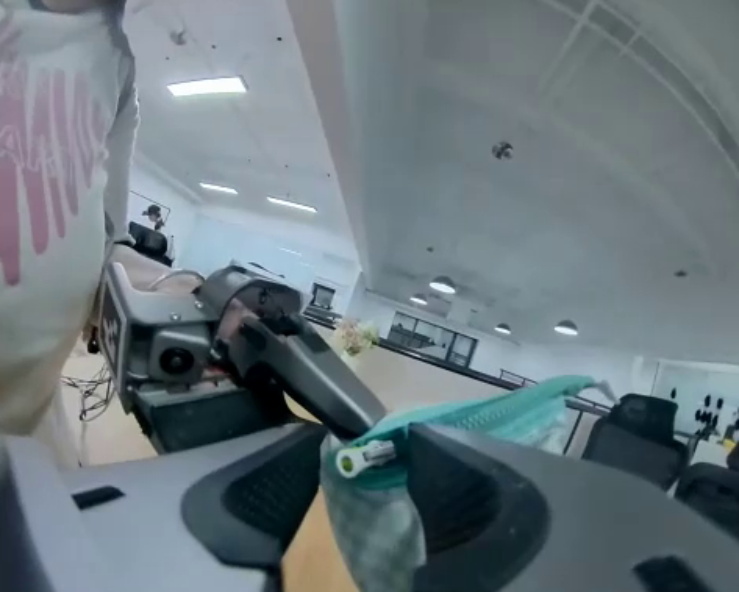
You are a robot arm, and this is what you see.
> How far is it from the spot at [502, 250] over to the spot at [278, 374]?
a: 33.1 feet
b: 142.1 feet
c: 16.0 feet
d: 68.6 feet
c: 16.0 feet
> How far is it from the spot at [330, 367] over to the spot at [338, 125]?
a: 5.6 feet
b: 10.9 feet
a: 5.6 feet
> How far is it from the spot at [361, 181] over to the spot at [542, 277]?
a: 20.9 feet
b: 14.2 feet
b: 14.2 feet
